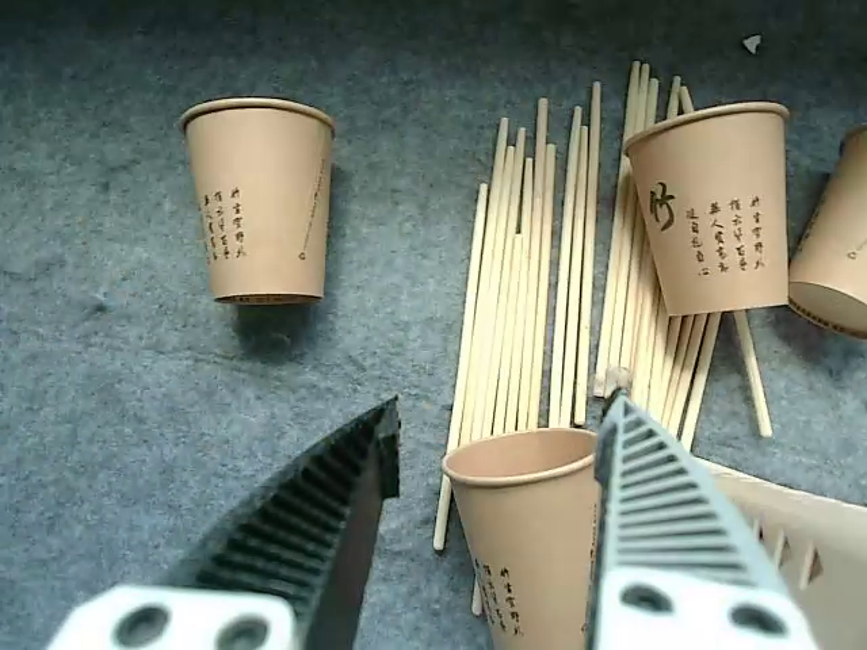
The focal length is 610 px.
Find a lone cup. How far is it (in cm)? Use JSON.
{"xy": [264, 197], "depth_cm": 28.3}
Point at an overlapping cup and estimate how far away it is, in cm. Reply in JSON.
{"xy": [711, 203], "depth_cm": 29.1}
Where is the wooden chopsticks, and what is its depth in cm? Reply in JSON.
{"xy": [520, 270], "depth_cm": 33.7}
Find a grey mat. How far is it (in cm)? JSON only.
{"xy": [109, 379], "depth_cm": 32.4}
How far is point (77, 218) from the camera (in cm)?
34.1
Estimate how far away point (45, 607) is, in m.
0.304
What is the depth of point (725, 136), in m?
0.282
